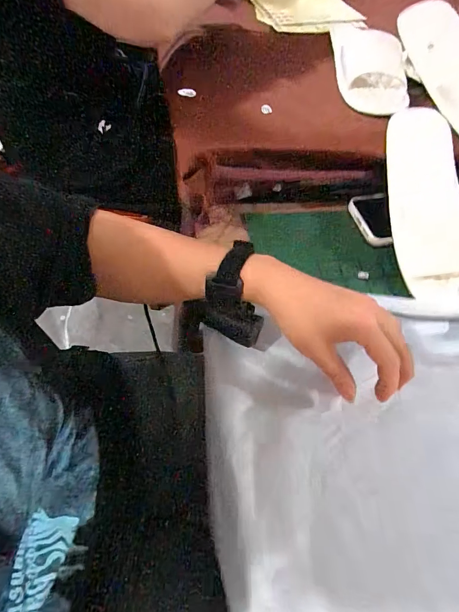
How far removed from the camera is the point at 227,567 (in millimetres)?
336

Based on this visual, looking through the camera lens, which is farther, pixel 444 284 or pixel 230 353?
pixel 444 284

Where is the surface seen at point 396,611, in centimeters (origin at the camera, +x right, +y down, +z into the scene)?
(12.9, 23.6, 32.8)

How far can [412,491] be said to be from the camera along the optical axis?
1.218ft

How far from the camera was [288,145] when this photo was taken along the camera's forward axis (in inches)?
17.68

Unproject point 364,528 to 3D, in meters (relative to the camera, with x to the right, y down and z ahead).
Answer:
(0.114, 0.187, 0.348)

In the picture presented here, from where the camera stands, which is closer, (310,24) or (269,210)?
(269,210)

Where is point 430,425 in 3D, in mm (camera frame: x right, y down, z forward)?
(200, 116, 399)

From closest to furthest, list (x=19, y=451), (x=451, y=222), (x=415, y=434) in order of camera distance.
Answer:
(x=19, y=451) < (x=415, y=434) < (x=451, y=222)

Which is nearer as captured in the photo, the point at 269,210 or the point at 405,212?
the point at 405,212

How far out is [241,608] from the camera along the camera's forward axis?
32.0cm

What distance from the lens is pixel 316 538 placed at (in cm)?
34.2

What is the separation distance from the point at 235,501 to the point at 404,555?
0.481 ft

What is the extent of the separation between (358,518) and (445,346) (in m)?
0.208

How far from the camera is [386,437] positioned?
15.02 inches

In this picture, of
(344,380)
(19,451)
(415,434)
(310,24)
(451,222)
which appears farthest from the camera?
(310,24)

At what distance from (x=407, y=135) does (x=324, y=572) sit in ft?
1.549

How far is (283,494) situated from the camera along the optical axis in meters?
0.356

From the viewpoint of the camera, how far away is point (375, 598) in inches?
12.92

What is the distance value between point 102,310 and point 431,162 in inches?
34.19

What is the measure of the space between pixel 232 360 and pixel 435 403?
215 mm

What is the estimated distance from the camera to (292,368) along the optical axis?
0.396m

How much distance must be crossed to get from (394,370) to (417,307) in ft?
0.499
